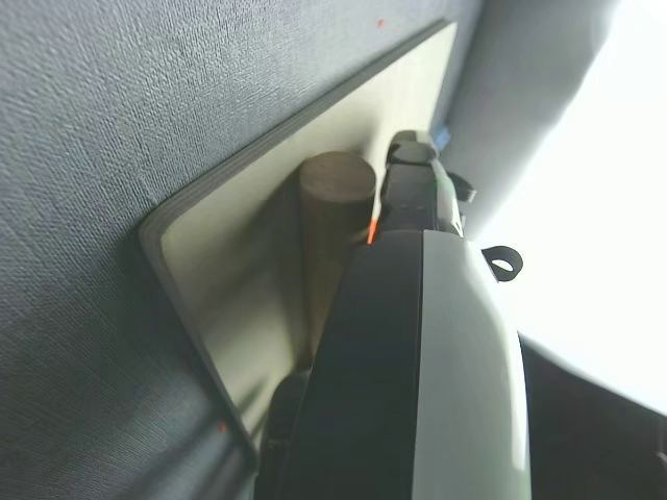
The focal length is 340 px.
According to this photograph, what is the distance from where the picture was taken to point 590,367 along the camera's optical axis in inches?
19.00

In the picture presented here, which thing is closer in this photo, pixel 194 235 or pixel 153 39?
pixel 153 39

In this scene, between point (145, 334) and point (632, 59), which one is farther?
point (632, 59)

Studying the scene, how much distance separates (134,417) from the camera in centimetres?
11.1

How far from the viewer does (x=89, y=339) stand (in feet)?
0.27

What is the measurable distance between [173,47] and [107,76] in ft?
0.05

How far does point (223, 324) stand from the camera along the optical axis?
0.408 ft

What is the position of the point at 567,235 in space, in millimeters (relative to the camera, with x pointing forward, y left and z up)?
(374, -229, 33)

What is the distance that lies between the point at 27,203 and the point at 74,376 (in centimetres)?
4.7

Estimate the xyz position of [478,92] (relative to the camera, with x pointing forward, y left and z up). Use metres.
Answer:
(0.315, -0.112, 0.160)

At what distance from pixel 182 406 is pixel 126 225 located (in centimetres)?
8.6

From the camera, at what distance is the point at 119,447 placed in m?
0.11

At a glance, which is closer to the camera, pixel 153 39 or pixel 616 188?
pixel 153 39

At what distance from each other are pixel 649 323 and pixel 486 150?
11.56 inches

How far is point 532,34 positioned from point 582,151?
0.371ft

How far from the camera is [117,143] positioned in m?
0.07

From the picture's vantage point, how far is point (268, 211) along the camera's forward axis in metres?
0.12

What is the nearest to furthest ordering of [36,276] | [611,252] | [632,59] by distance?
[36,276] → [632,59] → [611,252]

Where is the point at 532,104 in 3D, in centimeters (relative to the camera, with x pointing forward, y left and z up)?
(30.4, -15.6, 14.4)

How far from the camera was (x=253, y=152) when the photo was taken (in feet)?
0.34

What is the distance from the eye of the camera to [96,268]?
76 millimetres

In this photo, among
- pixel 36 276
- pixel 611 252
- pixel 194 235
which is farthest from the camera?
pixel 611 252

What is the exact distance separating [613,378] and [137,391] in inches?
22.53
